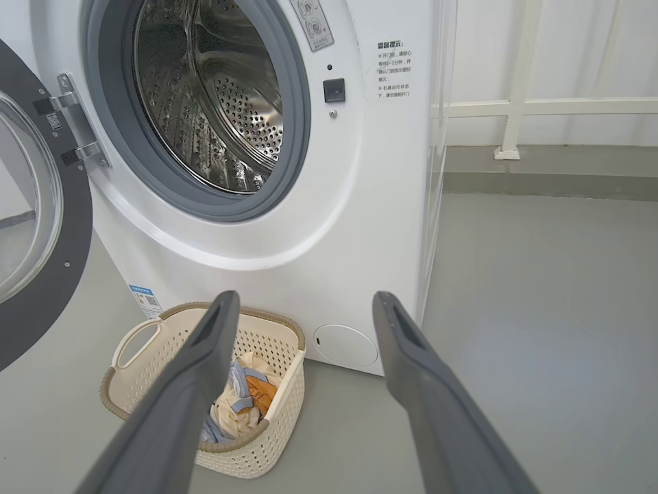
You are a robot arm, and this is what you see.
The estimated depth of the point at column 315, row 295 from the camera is 49 centimeters.
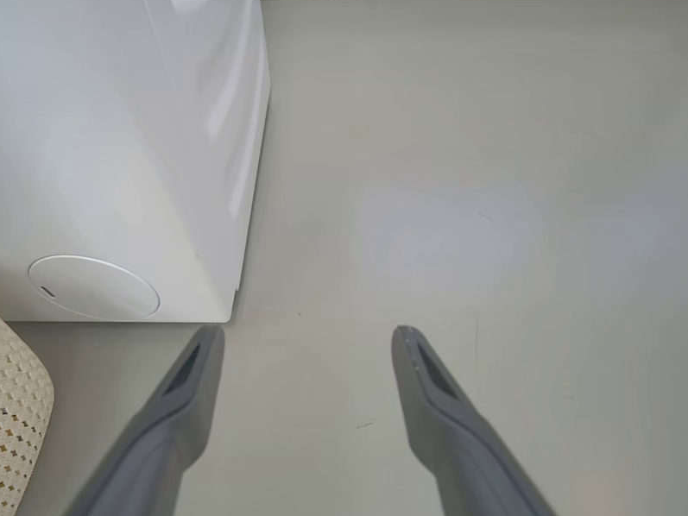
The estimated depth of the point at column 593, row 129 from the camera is 58 centimeters.
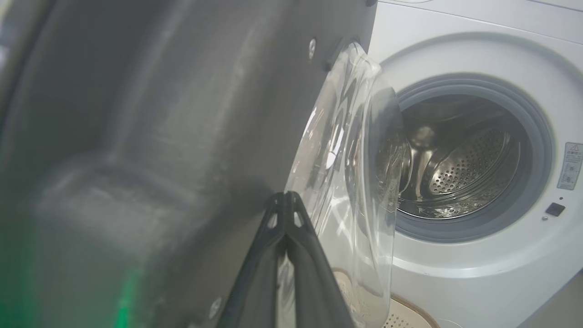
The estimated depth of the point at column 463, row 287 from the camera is 43 centimeters.
